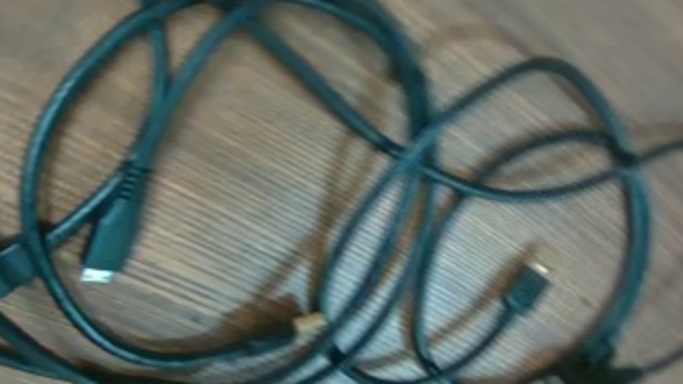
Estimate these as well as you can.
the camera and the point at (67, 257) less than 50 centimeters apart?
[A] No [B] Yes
B
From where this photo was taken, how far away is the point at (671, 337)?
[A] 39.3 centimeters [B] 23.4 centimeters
A
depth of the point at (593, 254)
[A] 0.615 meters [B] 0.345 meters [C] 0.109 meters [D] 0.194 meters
B
